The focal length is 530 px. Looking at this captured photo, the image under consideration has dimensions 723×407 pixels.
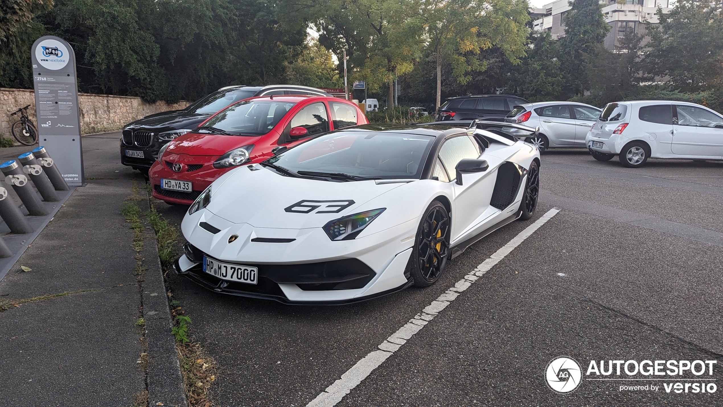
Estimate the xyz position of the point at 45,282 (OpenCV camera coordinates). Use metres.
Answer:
(-2.48, 0.62, 4.20)

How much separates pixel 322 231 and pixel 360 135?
1875 millimetres

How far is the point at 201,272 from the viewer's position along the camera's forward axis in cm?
396

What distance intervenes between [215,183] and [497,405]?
319cm

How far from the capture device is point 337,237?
3.65 meters

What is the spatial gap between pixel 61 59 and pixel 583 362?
838cm

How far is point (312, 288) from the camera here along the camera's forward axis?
3.64 metres

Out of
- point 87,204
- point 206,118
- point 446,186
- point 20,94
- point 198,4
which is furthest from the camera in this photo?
point 198,4

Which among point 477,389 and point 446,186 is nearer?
point 477,389

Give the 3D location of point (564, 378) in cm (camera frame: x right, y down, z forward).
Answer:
(114, 98, 300)

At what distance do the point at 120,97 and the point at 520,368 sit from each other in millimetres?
26336

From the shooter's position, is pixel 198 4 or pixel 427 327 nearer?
pixel 427 327

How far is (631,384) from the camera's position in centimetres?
296

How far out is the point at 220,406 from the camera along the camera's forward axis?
272cm

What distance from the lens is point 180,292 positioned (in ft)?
13.9

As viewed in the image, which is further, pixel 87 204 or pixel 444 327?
pixel 87 204

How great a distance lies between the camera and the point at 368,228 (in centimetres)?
373

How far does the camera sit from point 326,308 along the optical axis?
3.94 meters

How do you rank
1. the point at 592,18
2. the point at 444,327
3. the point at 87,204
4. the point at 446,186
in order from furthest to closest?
the point at 592,18 → the point at 87,204 → the point at 446,186 → the point at 444,327

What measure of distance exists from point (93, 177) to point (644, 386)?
30.1 feet

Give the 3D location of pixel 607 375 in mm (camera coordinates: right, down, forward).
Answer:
(1400, 980, 3047)

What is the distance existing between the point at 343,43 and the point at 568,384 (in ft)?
117

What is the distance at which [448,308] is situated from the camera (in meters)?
3.99
